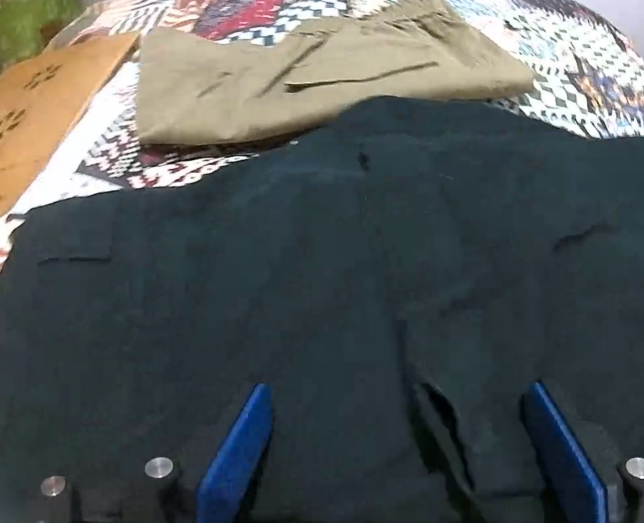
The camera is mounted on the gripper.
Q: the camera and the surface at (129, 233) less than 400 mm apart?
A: Yes.
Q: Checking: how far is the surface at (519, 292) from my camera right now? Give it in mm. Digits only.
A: 134
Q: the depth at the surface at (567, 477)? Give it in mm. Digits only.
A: 69
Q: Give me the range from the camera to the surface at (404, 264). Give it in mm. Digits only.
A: 150
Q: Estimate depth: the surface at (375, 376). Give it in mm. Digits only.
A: 129
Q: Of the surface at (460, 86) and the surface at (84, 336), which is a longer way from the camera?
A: surface at (460, 86)
